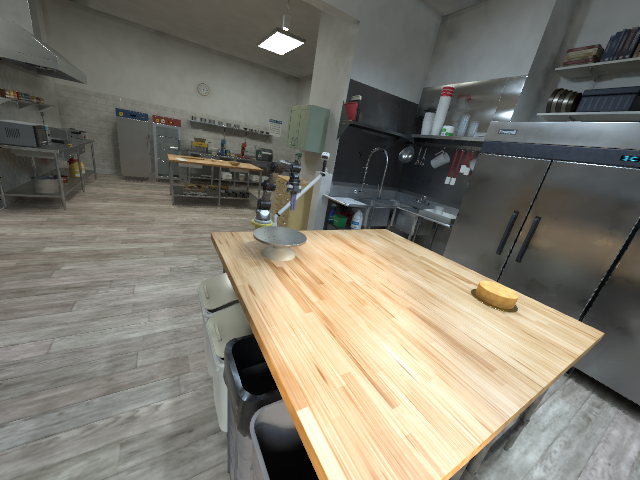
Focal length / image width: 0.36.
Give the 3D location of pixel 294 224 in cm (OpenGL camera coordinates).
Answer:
(-40.2, 24.4, -399.6)

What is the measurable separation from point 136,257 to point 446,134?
13.440 ft

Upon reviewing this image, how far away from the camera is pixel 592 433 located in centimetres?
173.6

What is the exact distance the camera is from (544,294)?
2296 mm

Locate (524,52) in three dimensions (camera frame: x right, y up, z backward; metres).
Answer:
(2.243, 2.057, -2.782)

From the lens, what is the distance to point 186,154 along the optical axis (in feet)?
23.982

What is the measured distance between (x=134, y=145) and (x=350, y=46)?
5679mm

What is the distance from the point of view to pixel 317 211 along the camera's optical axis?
3703mm

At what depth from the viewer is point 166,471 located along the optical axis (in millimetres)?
1172

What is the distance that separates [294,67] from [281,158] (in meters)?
2.680

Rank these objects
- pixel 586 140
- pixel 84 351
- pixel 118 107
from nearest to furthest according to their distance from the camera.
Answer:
pixel 84 351, pixel 586 140, pixel 118 107

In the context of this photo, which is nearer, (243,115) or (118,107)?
(118,107)

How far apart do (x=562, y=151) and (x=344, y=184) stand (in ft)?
7.631

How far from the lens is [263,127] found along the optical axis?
26.544 feet

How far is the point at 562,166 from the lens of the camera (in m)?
2.161

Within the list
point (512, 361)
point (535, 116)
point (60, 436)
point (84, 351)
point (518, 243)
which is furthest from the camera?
point (535, 116)

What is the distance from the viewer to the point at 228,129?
7614mm

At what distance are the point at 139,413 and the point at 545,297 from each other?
10.444ft

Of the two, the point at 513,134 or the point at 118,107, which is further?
the point at 118,107

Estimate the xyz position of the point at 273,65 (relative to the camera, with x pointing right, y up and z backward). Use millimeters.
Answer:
(-1332, 4998, -7264)

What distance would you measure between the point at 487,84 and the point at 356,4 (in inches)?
72.02

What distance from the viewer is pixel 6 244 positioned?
2722 mm
